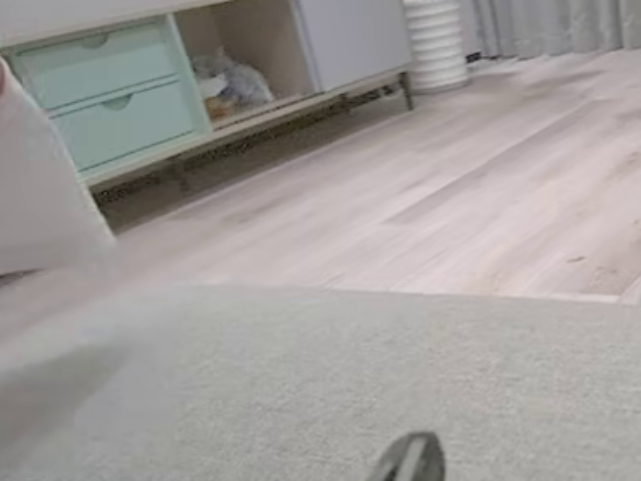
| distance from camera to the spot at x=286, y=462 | 303 millimeters |
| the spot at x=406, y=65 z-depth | 3190 millimeters |
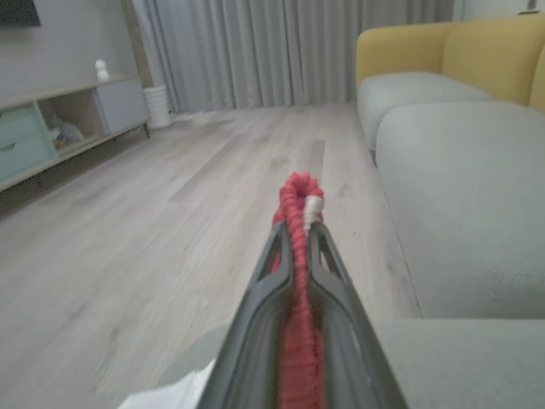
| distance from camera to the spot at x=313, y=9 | 3086 millimeters |
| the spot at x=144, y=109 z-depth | 2658 millimeters |
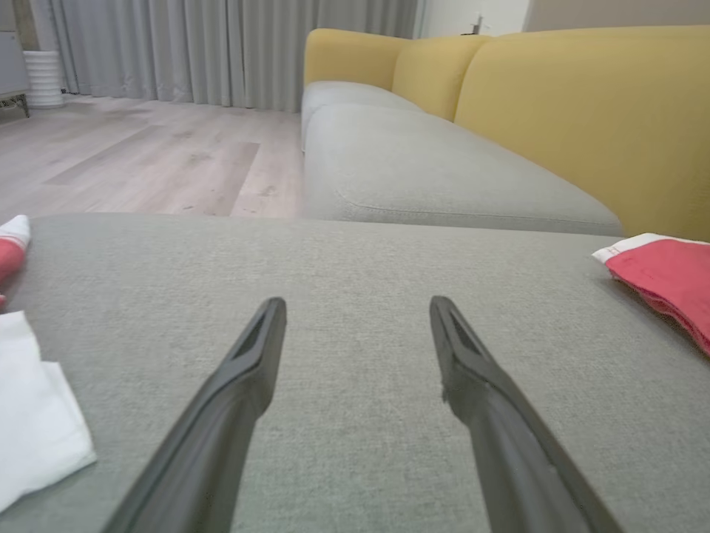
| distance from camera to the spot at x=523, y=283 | 290 millimeters |
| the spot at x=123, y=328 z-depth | 206 millimeters |
